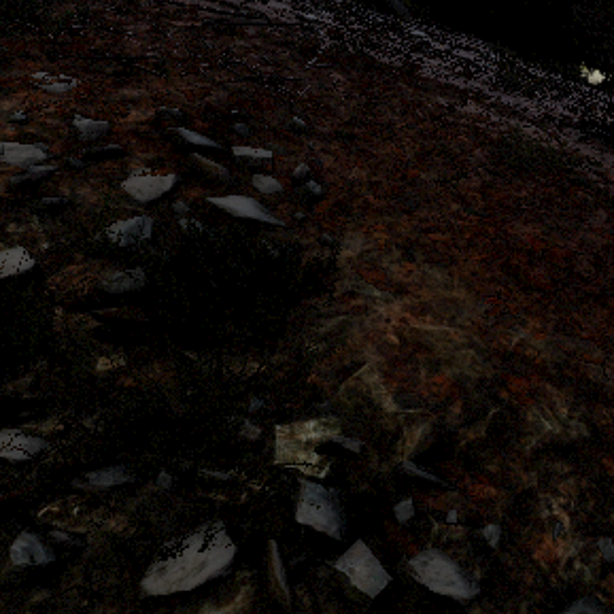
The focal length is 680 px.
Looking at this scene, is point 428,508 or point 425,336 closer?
point 428,508

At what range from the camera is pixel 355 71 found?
3.68 meters

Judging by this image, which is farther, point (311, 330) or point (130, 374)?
point (311, 330)

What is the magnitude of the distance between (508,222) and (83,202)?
142 cm

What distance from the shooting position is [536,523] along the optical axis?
55.7 inches

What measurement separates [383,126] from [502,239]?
948 mm

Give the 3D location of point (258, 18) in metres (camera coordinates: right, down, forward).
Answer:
(-0.24, -1.64, 4.05)

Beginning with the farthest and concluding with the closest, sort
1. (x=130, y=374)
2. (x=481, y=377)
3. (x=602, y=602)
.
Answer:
1. (x=481, y=377)
2. (x=130, y=374)
3. (x=602, y=602)

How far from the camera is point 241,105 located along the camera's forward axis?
2.91m

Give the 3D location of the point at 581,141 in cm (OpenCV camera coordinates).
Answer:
(153, -93, 359)

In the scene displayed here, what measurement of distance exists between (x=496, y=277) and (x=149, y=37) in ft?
6.84

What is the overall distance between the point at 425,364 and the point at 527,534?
54 centimetres

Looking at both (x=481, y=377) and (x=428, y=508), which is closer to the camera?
(x=428, y=508)

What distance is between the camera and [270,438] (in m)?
1.56

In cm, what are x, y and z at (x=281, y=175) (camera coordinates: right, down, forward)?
(-7, -47, 251)

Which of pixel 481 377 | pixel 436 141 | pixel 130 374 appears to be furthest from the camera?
pixel 436 141

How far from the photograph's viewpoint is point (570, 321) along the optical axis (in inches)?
77.2

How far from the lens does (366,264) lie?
6.96 ft

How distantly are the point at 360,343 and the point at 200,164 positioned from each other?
3.09 feet

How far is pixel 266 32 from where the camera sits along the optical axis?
3915 mm

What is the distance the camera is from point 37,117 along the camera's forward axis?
2624mm

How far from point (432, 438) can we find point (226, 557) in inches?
21.6

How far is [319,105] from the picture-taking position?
10.0ft
